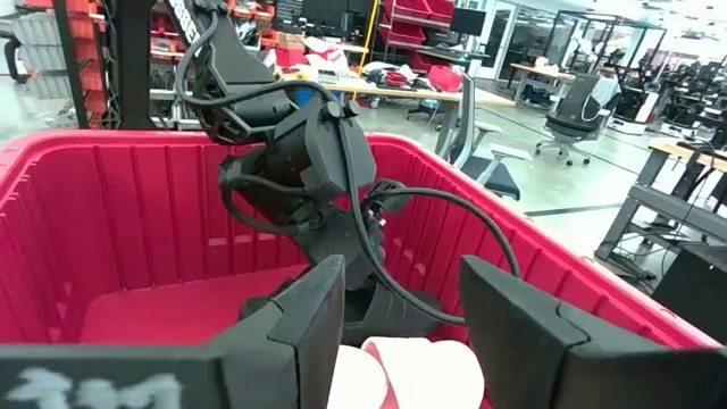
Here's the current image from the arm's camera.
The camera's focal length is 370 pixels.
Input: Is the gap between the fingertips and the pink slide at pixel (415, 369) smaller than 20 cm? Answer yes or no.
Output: no
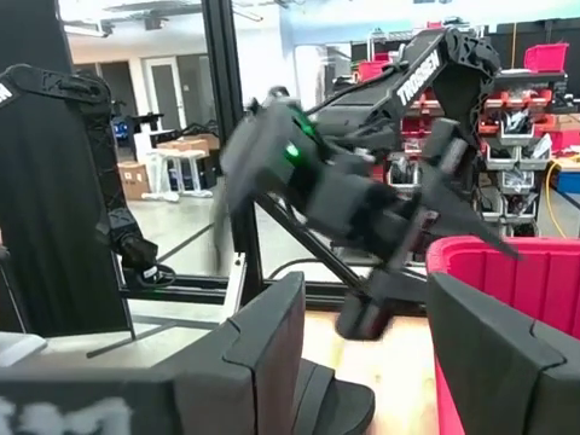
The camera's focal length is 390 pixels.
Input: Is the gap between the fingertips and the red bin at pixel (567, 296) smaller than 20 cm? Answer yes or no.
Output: no
